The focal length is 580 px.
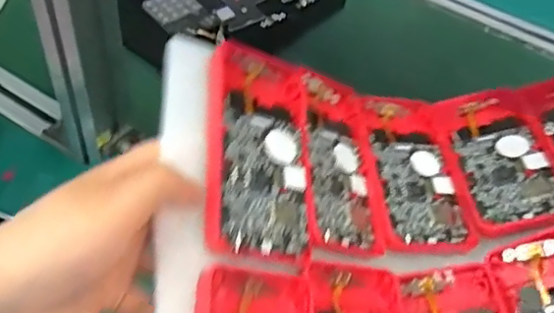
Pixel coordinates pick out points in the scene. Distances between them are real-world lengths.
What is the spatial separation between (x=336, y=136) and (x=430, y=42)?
1.386 feet

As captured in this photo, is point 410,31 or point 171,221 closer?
point 171,221

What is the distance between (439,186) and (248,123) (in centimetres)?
14.7

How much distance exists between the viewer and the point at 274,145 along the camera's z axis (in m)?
0.327

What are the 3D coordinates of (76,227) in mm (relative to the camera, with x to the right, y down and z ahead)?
(-88, 31, 251)

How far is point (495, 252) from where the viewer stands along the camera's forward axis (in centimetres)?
34.8

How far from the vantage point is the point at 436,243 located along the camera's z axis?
0.358m

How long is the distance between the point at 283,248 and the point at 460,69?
0.513 meters

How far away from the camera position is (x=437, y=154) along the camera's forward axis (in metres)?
0.405

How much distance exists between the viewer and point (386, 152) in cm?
39.7

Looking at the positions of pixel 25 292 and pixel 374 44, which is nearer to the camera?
pixel 25 292

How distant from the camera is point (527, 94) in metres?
0.426

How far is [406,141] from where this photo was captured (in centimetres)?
40.8

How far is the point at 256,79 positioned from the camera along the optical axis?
0.344 m

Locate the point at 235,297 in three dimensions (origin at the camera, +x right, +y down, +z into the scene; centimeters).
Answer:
(-2.0, 6.7, 27.2)

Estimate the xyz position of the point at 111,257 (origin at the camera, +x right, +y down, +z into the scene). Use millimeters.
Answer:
(-74, 45, 258)

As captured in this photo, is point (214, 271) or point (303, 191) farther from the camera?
point (303, 191)

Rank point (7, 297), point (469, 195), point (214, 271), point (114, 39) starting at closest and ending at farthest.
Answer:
point (7, 297) → point (214, 271) → point (469, 195) → point (114, 39)

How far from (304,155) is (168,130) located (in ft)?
0.263

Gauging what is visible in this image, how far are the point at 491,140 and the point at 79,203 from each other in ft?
0.926

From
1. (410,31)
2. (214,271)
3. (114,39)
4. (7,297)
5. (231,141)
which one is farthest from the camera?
(410,31)

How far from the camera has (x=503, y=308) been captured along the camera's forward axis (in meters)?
0.321

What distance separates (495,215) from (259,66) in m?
0.173
